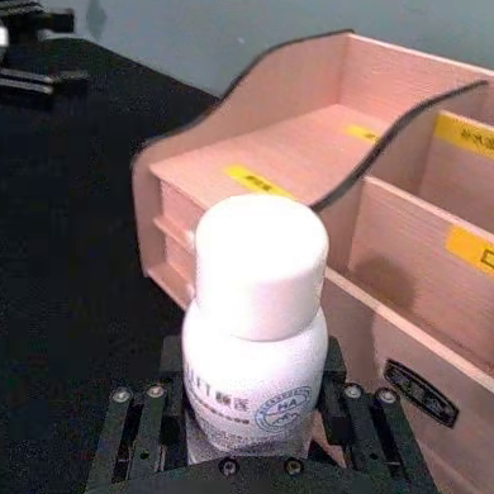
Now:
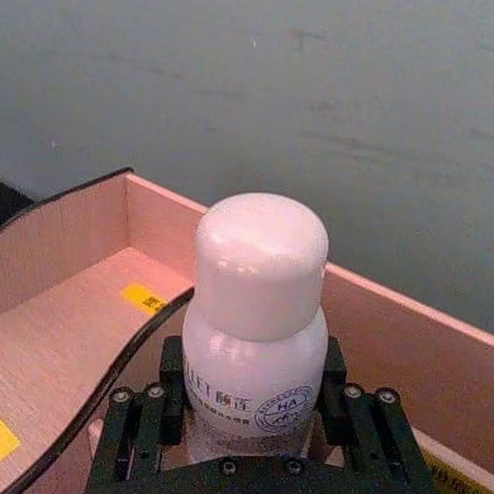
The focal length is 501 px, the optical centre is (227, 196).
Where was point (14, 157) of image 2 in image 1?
[197, 57]
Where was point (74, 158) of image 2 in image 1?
[260, 52]
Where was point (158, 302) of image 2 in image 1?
[376, 137]
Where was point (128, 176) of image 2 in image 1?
[350, 35]
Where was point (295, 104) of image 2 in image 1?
out of view
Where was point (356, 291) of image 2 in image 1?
out of view
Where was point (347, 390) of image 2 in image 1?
on the gripper
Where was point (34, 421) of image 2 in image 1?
[302, 189]
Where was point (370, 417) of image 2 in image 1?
on the gripper
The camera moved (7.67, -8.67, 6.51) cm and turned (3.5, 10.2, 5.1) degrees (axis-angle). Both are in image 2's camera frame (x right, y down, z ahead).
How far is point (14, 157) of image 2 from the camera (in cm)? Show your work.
Same point in image 1: (197, 57)
Lens distortion: small
With the camera's turn undone = (197, 57) rotated by (-3.5, -10.2, -5.1) degrees = (96, 93)
Parallax in x = 96 - 14 = 82 px
Pixels from centre = 96 - 227 = -131 px
Depth = (focal length × move right - pixels from centre × move ahead) / parallax = (501 × 7.67 - (-131) × 6.51) / 82 = (3842.67 - (-852.81)) / 82 = 4695.48 / 82 = 57.3 cm
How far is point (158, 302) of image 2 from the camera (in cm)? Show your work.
Same point in image 1: (376, 137)
Lens distortion: small
With the camera's turn undone = (376, 137) rotated by (-3.5, -10.2, -5.1) degrees = (278, 161)
Parallax in y = 161 - 302 = -141 px
Pixels from centre = 161 - 196 = -35 px
Depth = (focal length × move down - pixels from centre × move ahead) / parallax = (501 × (-8.67) - (-35) × 6.51) / (-141) = (-4343.67 - (-227.85)) / (-141) = -4115.82 / (-141) = 29.2 cm
